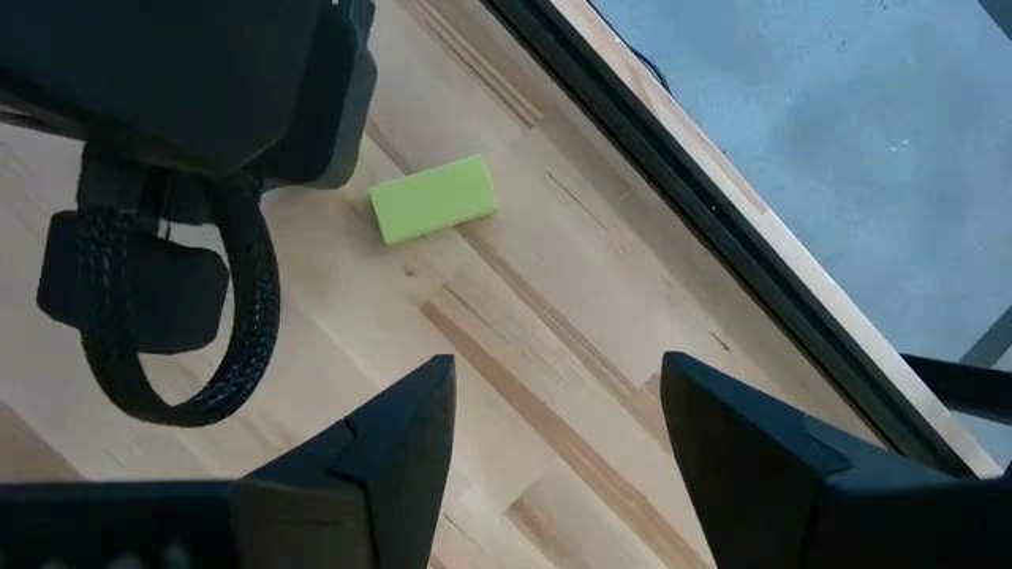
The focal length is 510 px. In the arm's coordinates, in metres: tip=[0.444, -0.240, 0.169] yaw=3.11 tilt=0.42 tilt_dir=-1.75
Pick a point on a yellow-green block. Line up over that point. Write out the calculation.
Yellow-green block: pixel (422, 203)
Going straight down, the gripper lands at: (513, 337)
Offset right in the image ~ -0.048 m
Offset up in the image ~ 0.069 m
Image right, in the arm's axes = (cos(yaw), sin(yaw)) = (cos(3.11), sin(3.11)) = (-1.000, 0.032)
Image up, in the arm's axes = (-sin(yaw), cos(yaw)) = (-0.032, -1.000)
Move = offset right * image right + offset up * image up = -0.048 * (-1.000, 0.032) + 0.069 * (-0.032, -1.000) = (0.046, -0.071) m
Goal = tip + move = (0.444, -0.240) + (0.046, -0.071) = (0.490, -0.311) m
Length of the move = sqrt(0.046**2 + (-0.071)**2) = 0.085 m
Lined up to begin with (within 0.02 m)? 0.085 >= 0.02, so no
